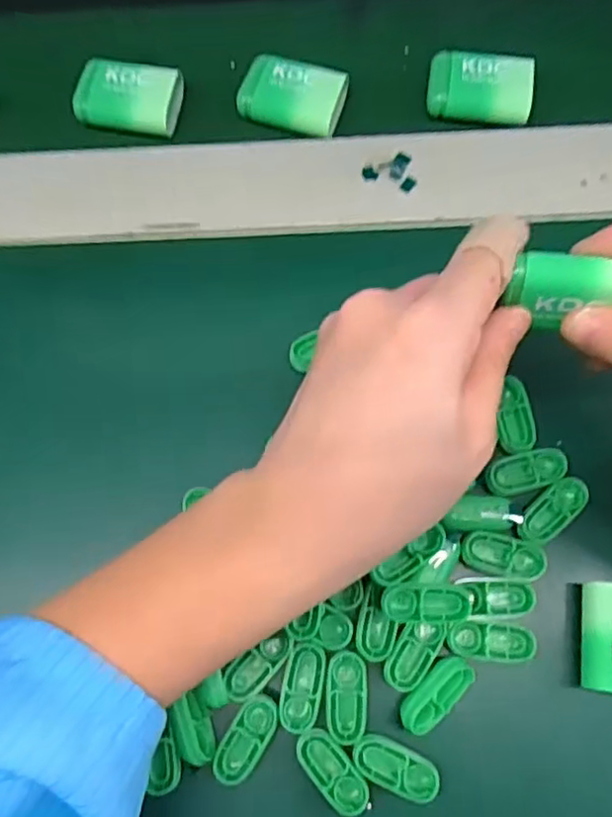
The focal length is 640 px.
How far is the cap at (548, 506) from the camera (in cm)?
26.6
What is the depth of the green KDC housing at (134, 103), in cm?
32.5
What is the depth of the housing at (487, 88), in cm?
32.2
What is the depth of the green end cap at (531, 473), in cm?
27.3
